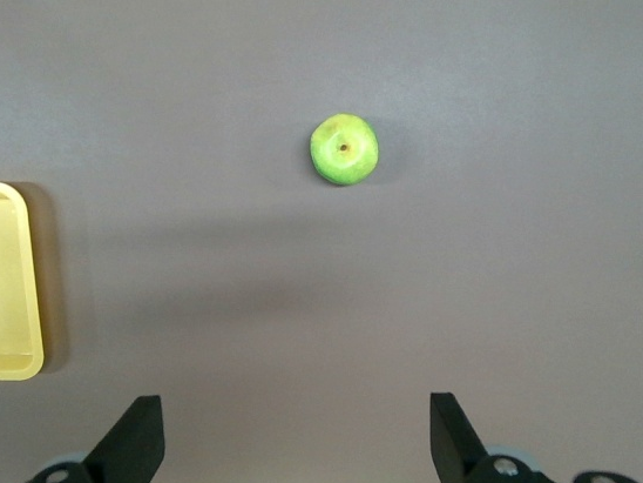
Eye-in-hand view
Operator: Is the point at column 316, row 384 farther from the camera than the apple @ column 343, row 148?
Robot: Yes
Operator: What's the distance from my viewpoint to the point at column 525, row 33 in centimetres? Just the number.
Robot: 53.4
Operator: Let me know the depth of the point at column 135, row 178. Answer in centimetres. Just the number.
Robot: 58.3
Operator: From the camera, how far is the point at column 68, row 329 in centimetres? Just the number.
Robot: 62.5
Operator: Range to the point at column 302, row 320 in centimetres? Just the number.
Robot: 61.1
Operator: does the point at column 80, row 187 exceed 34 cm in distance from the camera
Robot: Yes
